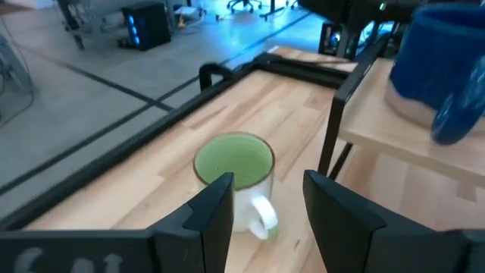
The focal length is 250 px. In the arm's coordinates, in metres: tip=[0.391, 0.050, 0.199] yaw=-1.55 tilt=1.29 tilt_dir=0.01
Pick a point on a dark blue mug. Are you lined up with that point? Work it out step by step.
Dark blue mug: pixel (443, 72)
Spot straight below the gripper: below the picture
Error right in the picture ≈ 0.149 m
Error up in the picture ≈ 0.111 m
Picture right, in the arm's axes = (cos(yaw), sin(yaw)) = (cos(-1.55), sin(-1.55)) = (0.021, -1.000)
Picture up, in the arm's axes = (-sin(yaw), cos(yaw)) = (1.000, 0.021)
Move = error right × picture right + error up × picture up = 0.149 × (0.021, -1.000) + 0.111 × (1.000, 0.021) = (0.114, -0.147) m
New position = tip + move = (0.391, 0.050) + (0.114, -0.147) = (0.505, -0.097) m
Length of the move = √(0.114² + (-0.147)²) = 0.186 m
Lined up (within 0.02 m)? 0.186 ≥ 0.02, so no
